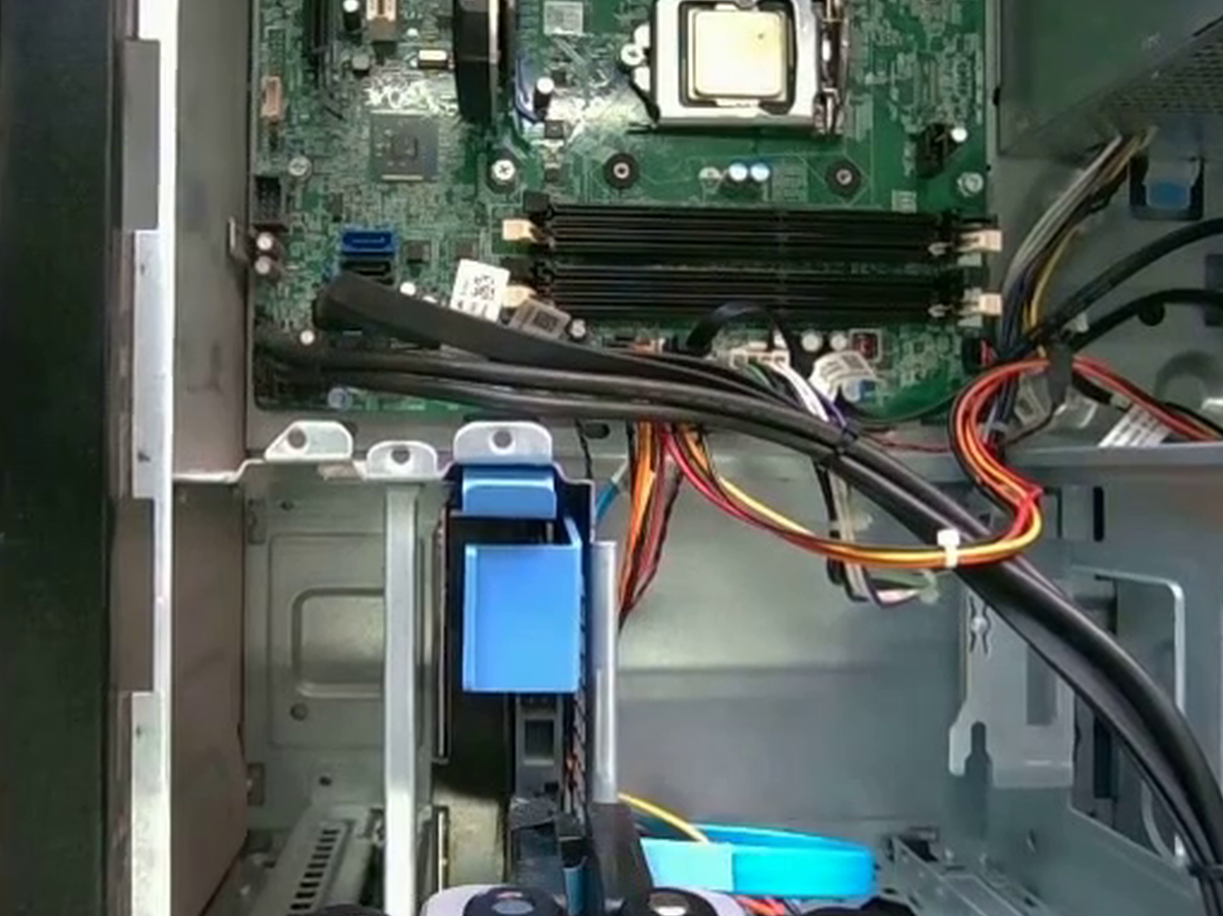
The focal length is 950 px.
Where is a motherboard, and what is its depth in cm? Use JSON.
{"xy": [598, 111], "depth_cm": 31.3}
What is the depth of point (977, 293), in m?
0.302
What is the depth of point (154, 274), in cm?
15.6
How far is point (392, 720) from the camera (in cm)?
17.1
